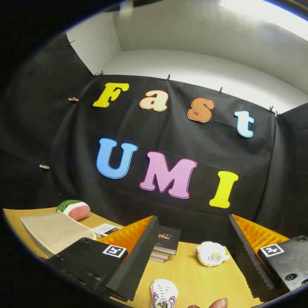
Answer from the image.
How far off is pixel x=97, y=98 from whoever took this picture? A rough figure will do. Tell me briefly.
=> Around 51 inches.
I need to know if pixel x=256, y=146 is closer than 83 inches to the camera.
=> yep
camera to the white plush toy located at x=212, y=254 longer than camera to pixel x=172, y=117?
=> nope
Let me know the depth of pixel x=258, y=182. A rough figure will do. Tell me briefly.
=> That's 35 inches.
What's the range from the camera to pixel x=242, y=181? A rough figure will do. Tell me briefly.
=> Depth: 36 inches.
